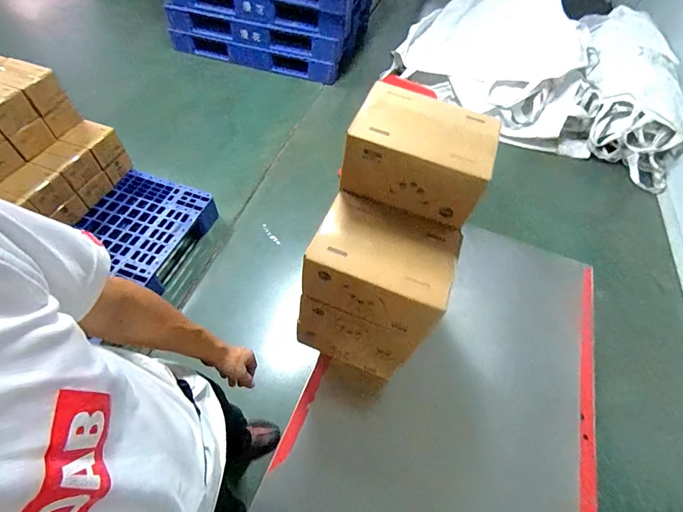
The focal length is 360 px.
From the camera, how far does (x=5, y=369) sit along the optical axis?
216mm

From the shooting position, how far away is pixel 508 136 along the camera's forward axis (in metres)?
2.280

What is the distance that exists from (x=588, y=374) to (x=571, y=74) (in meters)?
2.046

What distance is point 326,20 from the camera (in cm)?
226.9

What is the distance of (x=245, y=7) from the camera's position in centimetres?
232.5

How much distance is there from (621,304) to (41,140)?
9.684 ft

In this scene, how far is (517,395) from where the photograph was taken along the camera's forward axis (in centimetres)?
82.2

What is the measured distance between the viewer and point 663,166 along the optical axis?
6.806 feet

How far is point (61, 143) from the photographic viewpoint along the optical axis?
1.520 meters

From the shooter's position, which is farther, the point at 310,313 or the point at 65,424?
the point at 310,313

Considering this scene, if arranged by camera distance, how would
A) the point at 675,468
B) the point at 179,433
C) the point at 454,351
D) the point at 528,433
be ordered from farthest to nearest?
the point at 675,468
the point at 454,351
the point at 528,433
the point at 179,433

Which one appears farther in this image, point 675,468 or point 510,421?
point 675,468

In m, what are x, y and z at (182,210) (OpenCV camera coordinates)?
(-0.725, -0.208, 1.632)

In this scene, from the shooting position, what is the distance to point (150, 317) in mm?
503

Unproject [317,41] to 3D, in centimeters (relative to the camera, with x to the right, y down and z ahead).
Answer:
(-15.9, -141.4, 236.5)

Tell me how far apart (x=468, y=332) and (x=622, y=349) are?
1476mm

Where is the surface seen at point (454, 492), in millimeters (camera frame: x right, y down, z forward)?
(244, 508, 771)

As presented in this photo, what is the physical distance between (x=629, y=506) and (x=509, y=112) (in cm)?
203.8

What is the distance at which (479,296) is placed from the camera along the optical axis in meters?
0.949

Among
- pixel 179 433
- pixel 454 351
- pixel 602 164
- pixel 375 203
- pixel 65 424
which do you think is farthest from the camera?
pixel 602 164

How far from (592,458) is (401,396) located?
1.365 feet

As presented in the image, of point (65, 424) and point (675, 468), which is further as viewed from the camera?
point (675, 468)

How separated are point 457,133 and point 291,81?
7.163 feet
